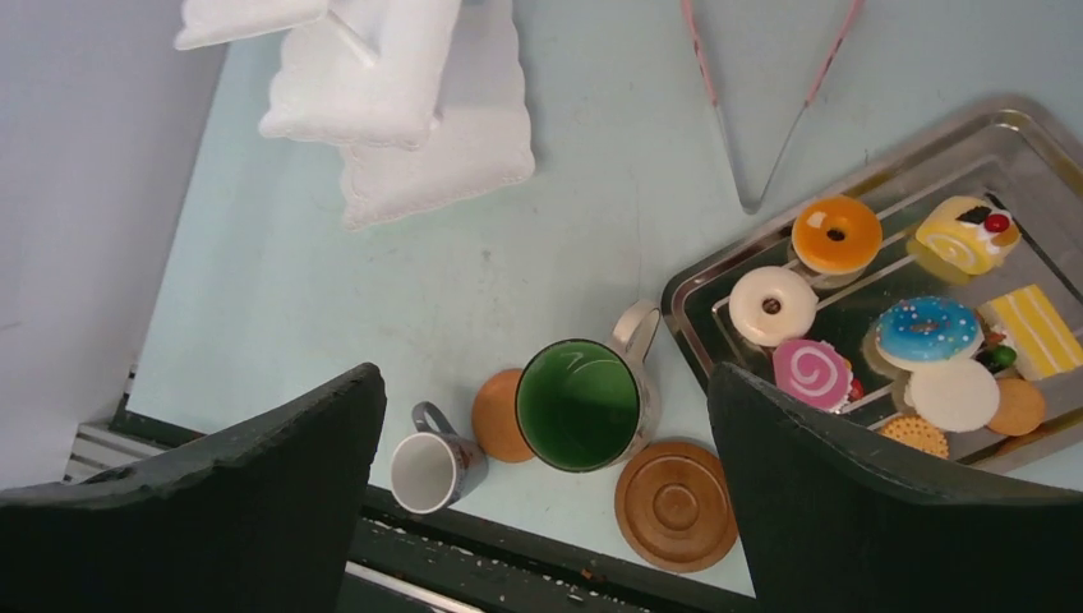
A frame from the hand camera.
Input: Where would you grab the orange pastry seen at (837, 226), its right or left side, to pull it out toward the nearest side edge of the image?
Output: Right
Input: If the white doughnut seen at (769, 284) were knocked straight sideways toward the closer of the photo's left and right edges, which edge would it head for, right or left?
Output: Right
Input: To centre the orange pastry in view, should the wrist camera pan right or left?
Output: Right
